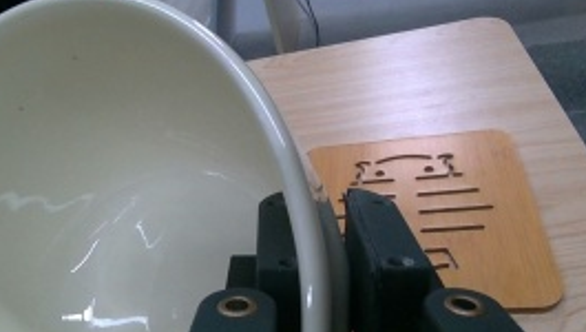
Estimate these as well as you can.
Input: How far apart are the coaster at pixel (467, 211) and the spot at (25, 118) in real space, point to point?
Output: 22.8 centimetres
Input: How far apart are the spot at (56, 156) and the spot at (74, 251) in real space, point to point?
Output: 3.7 centimetres
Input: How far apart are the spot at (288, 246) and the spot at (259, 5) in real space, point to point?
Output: 223.3 centimetres
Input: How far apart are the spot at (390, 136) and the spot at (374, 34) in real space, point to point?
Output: 163.5 centimetres
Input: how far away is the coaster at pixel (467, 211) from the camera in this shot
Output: 27.8 centimetres
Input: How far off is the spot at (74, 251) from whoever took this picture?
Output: 18.1 centimetres
